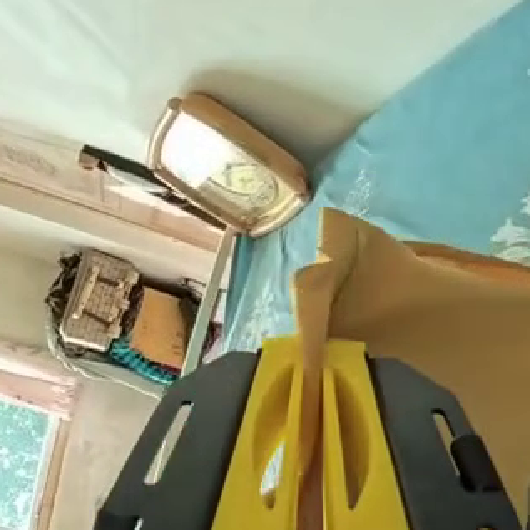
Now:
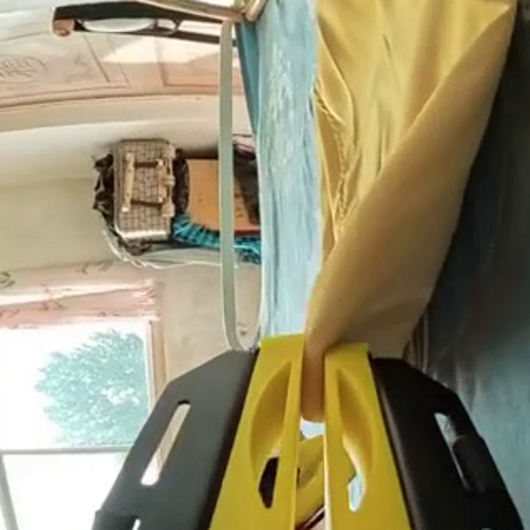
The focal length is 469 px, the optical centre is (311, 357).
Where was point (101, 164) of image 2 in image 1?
[66, 262]
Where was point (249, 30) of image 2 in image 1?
[248, 243]
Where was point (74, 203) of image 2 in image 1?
[27, 281]
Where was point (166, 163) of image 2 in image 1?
[126, 286]
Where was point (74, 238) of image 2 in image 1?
[15, 314]
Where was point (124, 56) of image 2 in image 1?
[127, 192]
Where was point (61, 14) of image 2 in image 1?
[90, 150]
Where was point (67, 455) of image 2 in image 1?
out of view
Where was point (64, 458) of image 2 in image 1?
out of view
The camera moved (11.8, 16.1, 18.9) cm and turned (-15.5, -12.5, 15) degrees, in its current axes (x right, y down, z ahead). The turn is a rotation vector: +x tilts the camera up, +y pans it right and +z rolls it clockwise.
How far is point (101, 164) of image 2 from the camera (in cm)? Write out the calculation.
Match in image 1: (66, 262)
Lens distortion: too large to triangulate
Depth ~ 226.5 cm
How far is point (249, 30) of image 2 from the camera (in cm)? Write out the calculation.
Match in image 1: (248, 243)
Lens distortion: too large to triangulate
Depth ~ 94.6 cm
